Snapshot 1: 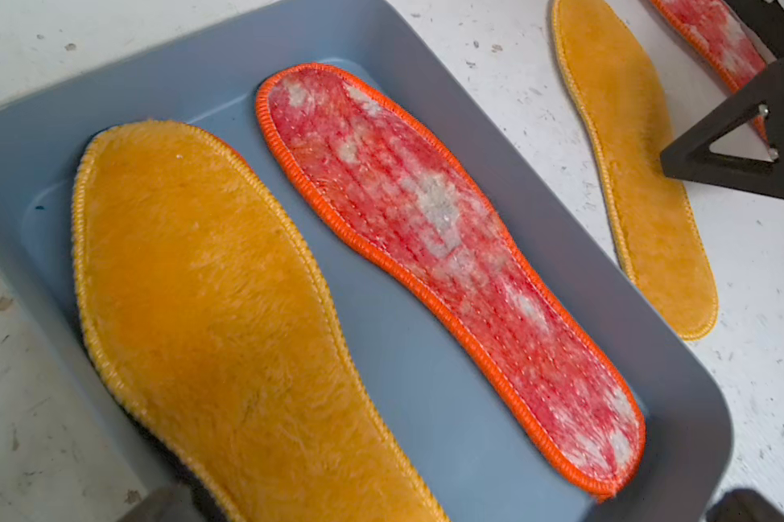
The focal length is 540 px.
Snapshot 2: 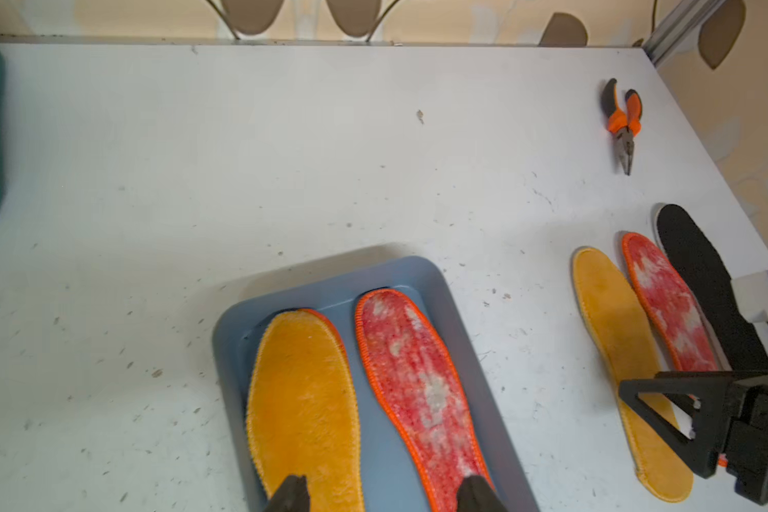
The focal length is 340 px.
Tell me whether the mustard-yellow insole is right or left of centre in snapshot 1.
Right.
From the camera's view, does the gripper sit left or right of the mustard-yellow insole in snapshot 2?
Left.
